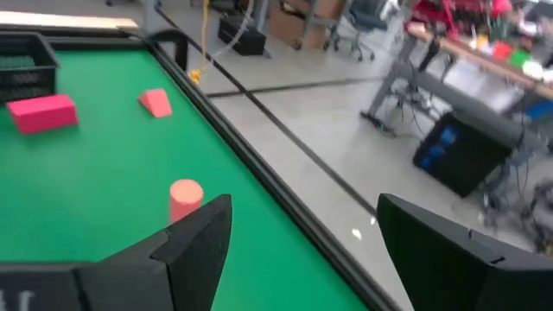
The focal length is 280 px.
[request] If this image were mirrored top-to-bottom, would the pink-red block near [41, 112] then be to the right or left of the salmon cylinder near [185, 199]?
[reply] left
[request] If this image were projected onto a see-through screen, is the pink-red block near [41, 112] on the left or right for viewers on the projector's side?
[reply] left
[request] Suppose two copies of the salmon cylinder near [185, 199] slid sideways at the same speed in opposite directions. Which way, right or left, is the one that exits the photo first going?
[reply] left
